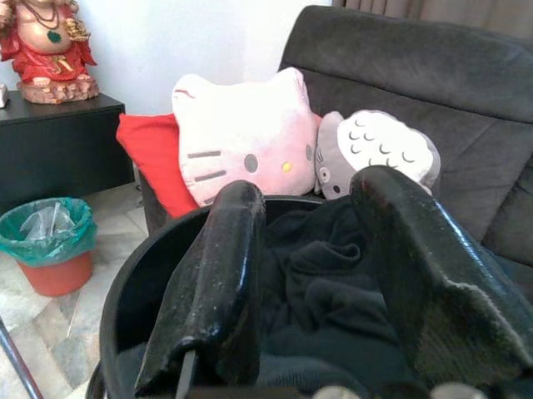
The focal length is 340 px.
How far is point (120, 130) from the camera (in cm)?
83.7
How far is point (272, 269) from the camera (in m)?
0.311
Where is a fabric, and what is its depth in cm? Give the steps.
Pixel: (148, 137)
Edges: (143, 116), (166, 209)
Size in pixels = √((166 - 143)² + (209 - 116)²) = 96 px
Actual size ≈ 24.6 cm
Depth = focal length · actual size / size in pixels = 340 · 24.6 / 96 = 87.1 cm
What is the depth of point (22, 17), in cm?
110.8
